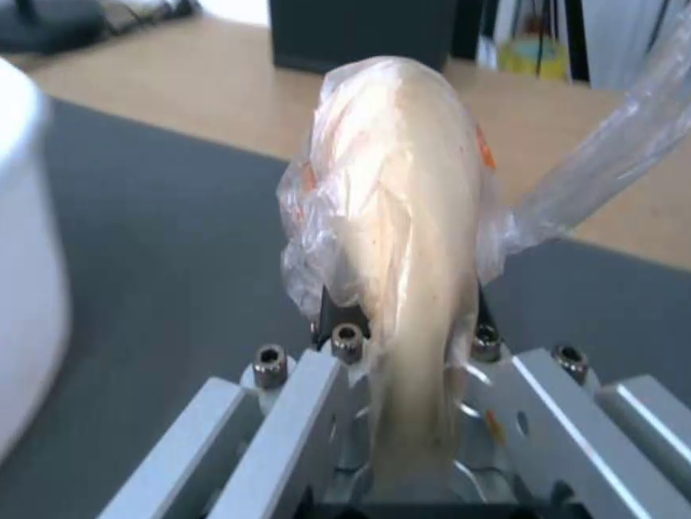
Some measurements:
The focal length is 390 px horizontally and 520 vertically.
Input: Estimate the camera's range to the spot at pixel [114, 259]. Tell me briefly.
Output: Looks like 25.6 cm.
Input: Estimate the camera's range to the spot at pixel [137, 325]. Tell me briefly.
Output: Looks like 22.2 cm.
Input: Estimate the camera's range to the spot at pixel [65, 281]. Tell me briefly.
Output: Looks like 24.4 cm.
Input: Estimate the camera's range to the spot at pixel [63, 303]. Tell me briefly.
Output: Looks like 21.9 cm.
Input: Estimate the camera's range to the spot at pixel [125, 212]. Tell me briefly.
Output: Looks like 28.7 cm.
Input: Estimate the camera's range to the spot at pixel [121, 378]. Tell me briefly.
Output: Looks like 20.2 cm.
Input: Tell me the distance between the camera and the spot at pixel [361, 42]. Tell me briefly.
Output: Somewhere near 41.5 cm.
